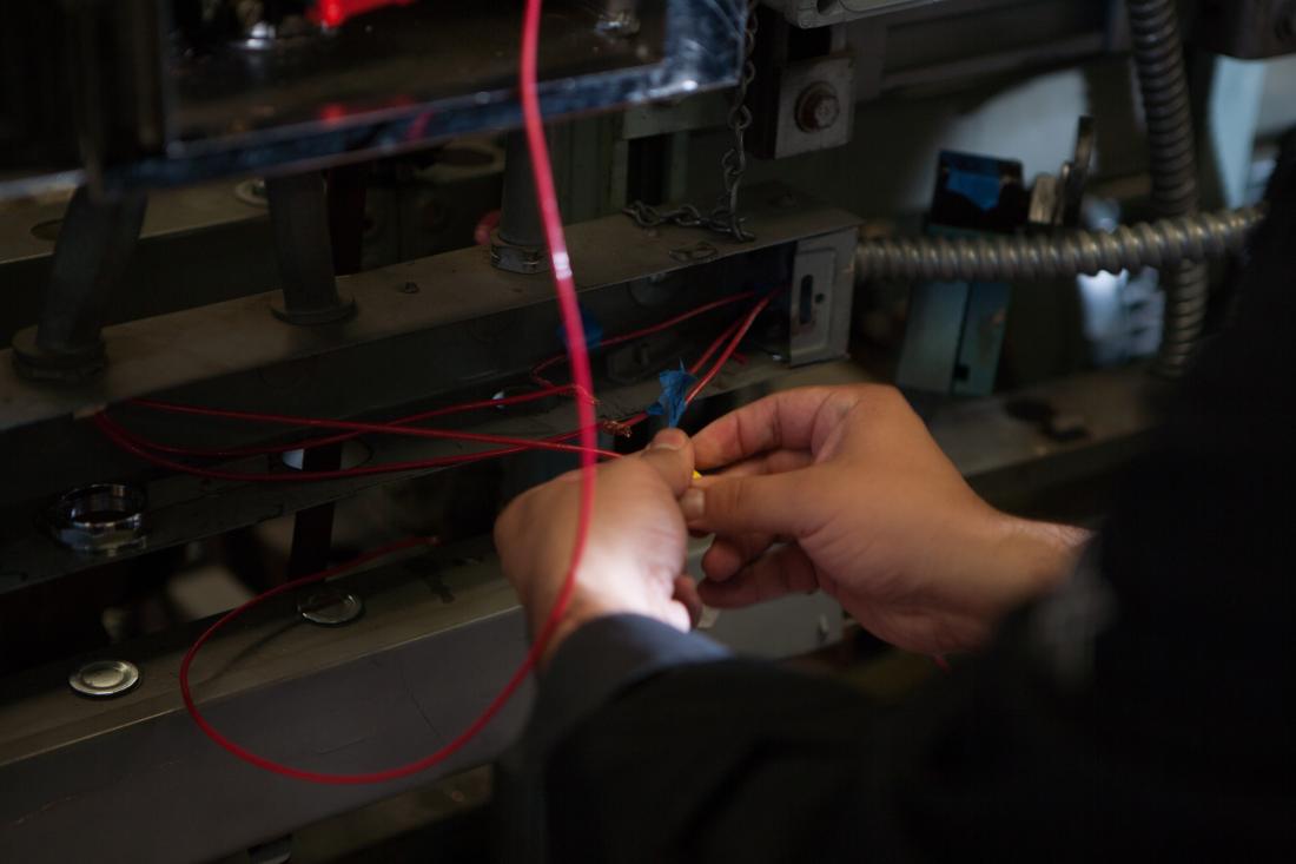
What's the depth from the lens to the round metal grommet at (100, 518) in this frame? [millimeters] 1104 millimeters
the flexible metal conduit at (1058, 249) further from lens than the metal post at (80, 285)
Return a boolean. true
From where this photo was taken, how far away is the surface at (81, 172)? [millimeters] 919 millimeters
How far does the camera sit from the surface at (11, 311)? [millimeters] 1223 millimeters
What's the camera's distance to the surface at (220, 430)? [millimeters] 1120 millimeters
